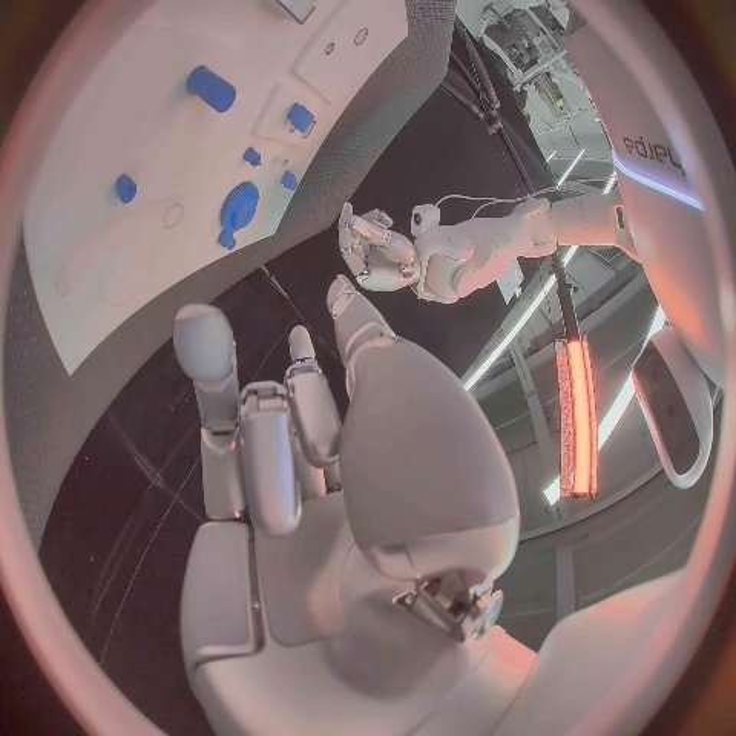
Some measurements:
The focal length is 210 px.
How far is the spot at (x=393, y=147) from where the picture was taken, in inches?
Around 23.8 inches.

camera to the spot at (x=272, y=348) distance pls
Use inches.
I'd estimate 37.8 inches.

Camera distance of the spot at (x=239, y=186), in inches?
I'd say 7.6 inches.

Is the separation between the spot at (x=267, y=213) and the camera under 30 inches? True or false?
True.

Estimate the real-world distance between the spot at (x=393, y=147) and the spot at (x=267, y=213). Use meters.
Around 0.607 meters, point to point.

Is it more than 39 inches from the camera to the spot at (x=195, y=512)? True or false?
False.

